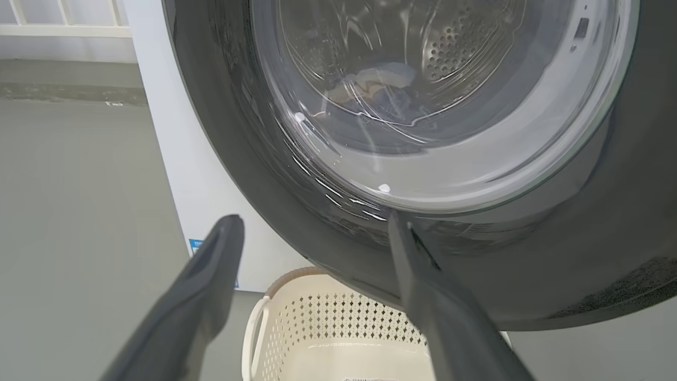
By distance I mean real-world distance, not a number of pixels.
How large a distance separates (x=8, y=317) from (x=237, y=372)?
1.251ft

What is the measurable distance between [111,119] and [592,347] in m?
1.255

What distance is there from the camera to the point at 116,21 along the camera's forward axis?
96.6cm

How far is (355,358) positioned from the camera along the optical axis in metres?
0.545

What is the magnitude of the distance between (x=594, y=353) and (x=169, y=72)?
702 mm

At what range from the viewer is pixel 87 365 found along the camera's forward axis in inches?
20.15

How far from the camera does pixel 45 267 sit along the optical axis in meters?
0.634

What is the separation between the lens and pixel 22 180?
81.3cm

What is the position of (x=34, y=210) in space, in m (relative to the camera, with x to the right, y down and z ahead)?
(-0.642, 0.044, 0.737)

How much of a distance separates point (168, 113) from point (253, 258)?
0.815 ft

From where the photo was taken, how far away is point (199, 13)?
329 millimetres

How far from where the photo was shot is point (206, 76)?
366 millimetres

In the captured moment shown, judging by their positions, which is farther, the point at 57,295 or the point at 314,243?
the point at 57,295

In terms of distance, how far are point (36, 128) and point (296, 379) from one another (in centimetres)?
104.8

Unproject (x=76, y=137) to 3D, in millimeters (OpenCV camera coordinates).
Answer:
(-732, -147, 970)

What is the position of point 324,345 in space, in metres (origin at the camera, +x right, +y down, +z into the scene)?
(-0.022, 0.229, 0.559)

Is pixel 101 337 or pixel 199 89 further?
pixel 101 337

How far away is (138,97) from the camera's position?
3.521 ft

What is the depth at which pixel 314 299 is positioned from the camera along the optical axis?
0.529 metres

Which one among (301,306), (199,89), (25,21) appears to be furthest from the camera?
(25,21)

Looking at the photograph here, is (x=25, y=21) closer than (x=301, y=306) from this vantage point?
No

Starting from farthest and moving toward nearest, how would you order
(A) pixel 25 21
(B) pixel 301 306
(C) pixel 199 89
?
(A) pixel 25 21 → (B) pixel 301 306 → (C) pixel 199 89

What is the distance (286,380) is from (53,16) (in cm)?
116.7
